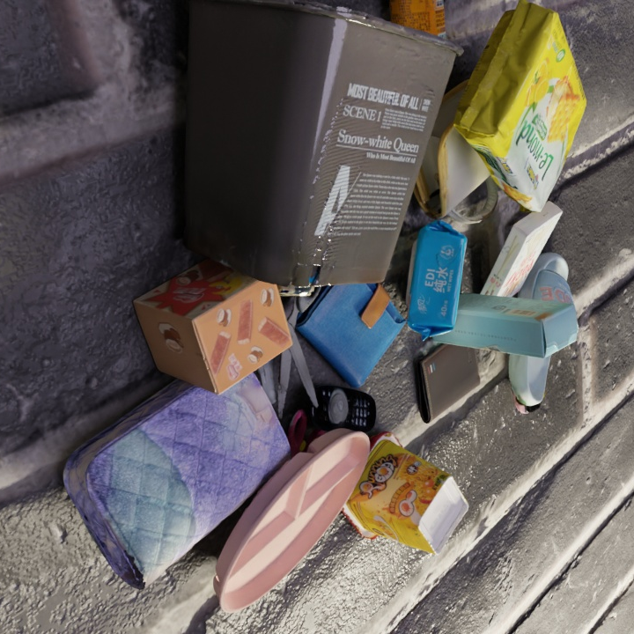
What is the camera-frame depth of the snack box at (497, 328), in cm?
101.2
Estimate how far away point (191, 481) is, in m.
0.703
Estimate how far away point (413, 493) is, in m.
0.921
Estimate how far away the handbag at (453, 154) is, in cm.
98.7
